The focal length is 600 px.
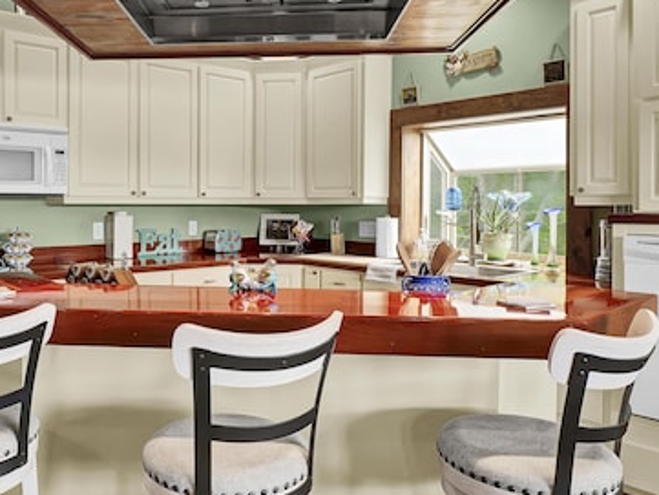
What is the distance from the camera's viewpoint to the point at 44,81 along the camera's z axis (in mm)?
3452

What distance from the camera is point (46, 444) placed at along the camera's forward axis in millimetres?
1907

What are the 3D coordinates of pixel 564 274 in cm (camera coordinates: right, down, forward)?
(137, 15, 383)

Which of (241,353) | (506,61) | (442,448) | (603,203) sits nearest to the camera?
(241,353)

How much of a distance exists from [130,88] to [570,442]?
3.46m

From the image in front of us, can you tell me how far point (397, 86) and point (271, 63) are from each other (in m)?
1.00

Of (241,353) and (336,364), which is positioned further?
(336,364)

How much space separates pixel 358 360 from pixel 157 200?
265 cm

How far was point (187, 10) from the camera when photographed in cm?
212

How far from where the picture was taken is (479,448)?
5.36 ft

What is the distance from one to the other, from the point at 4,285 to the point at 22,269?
1.29 m

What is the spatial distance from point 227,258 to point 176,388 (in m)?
2.60

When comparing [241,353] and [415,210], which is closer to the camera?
[241,353]

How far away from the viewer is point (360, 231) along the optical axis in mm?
4924

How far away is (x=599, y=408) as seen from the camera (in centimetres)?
343

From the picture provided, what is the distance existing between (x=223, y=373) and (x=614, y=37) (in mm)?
2915

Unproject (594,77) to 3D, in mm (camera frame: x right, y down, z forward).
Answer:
(1383, -913, 3377)

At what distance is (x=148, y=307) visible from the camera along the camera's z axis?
1777 mm

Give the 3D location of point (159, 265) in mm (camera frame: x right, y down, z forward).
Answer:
(-1138, 121, 3889)

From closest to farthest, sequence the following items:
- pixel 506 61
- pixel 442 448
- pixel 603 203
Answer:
pixel 442 448, pixel 603 203, pixel 506 61

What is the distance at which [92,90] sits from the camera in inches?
146

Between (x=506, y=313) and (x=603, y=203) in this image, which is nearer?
(x=506, y=313)

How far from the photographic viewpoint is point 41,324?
5.00 feet
